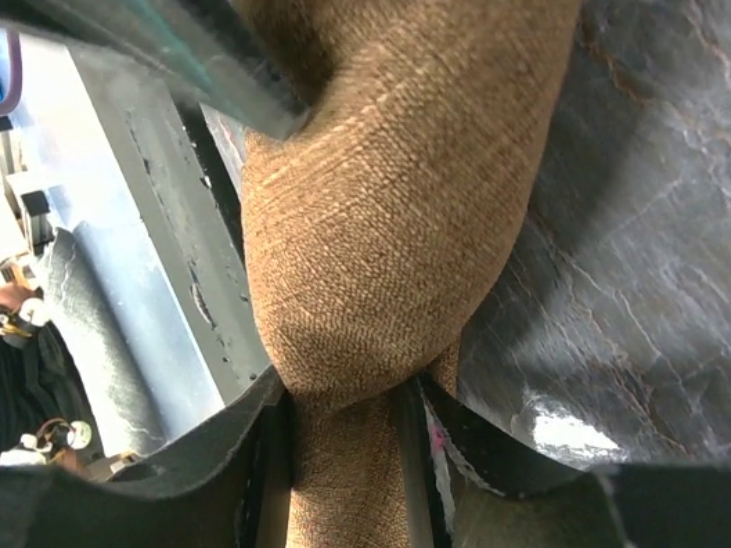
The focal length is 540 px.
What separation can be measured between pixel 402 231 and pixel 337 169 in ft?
0.05

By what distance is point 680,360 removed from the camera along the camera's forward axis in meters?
0.10

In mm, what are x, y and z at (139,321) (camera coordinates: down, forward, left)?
(42, 467, 198)

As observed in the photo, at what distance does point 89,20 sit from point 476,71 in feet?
0.18

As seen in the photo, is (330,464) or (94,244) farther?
(94,244)

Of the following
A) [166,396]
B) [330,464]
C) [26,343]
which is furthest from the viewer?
[26,343]

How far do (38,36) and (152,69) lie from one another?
23mm

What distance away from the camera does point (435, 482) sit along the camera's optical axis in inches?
3.40

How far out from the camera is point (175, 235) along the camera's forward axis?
11.57 inches

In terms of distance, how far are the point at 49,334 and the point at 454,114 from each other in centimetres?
102.6

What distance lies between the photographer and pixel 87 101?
336 millimetres

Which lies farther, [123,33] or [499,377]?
[499,377]

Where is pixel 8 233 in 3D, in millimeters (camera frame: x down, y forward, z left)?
(-64, 833, 558)

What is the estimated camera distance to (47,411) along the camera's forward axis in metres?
0.92

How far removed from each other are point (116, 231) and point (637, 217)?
15.42 inches

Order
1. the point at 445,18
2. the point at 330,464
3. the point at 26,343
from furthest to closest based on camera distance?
the point at 26,343 > the point at 330,464 > the point at 445,18

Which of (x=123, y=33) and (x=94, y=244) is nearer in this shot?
(x=123, y=33)

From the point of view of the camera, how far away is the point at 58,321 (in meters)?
0.59

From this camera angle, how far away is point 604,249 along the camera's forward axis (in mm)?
100

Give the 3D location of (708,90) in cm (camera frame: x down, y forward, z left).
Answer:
(-2.6, 7.9, -4.9)

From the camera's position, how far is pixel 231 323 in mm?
276

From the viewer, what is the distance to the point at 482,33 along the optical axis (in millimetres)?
81

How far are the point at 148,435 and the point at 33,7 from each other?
0.57m
